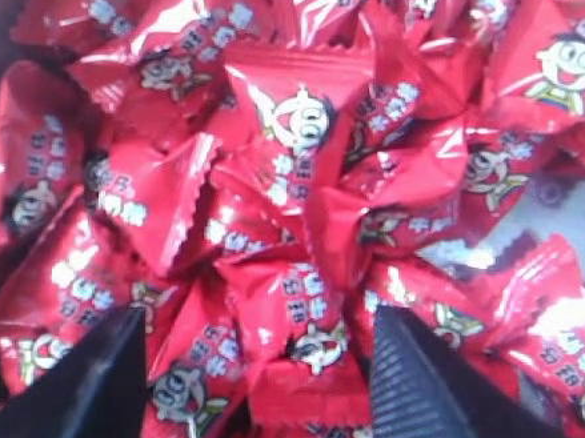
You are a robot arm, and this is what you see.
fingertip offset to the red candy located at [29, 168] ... left by 0.045m, up by 0.028m, forward by 0.022m
